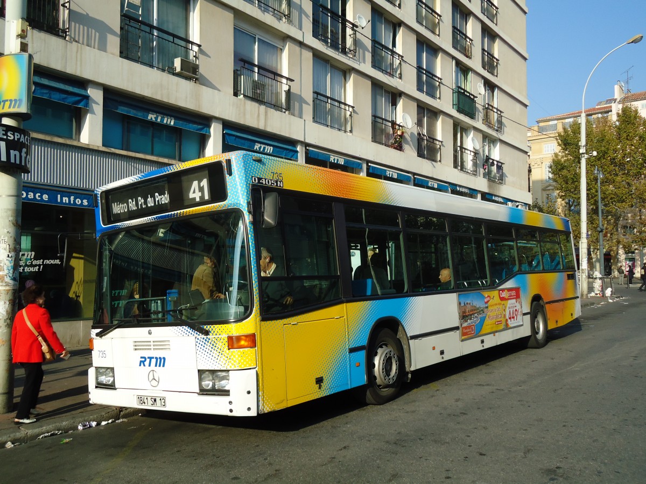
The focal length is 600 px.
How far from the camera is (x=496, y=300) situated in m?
10.7

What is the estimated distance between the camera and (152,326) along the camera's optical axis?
244 inches

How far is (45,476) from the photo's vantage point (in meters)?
5.32

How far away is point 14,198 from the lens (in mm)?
7363

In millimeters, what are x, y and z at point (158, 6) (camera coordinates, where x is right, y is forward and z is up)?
(-3880, 14039, 5557)

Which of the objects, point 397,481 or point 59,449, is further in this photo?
point 59,449

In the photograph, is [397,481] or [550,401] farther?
[550,401]

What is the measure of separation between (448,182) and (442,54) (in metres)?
5.51

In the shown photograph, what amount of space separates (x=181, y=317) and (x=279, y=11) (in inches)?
521

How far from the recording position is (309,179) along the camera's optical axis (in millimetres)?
6887

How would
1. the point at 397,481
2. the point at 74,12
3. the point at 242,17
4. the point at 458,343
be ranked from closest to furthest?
the point at 397,481 → the point at 458,343 → the point at 74,12 → the point at 242,17

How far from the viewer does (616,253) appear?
55.7 meters

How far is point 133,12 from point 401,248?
915 cm

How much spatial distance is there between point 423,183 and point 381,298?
644 inches

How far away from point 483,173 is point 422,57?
23.2ft

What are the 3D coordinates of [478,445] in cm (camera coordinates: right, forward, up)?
(149, 568, -194)

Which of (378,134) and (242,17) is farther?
(378,134)

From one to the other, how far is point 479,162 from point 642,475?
81.0 feet

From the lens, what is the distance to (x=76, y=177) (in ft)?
39.8

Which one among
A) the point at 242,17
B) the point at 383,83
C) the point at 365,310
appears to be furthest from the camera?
the point at 383,83

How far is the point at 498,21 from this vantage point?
3064cm

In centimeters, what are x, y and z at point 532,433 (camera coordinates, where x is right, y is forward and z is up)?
(213, 603, -195)

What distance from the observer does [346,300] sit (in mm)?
7102
